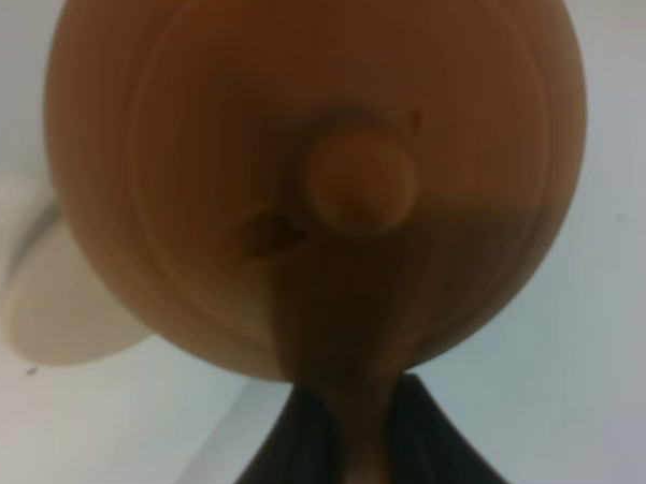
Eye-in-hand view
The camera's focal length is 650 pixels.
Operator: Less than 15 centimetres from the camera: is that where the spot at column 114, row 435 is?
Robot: No
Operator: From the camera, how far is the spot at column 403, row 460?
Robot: Looking through the camera, the spot at column 403, row 460 is about 9.3 centimetres away.
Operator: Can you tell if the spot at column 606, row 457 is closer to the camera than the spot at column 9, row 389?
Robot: No
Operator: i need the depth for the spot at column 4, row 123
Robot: The camera is separated from the spot at column 4, row 123 by 14.8 centimetres.
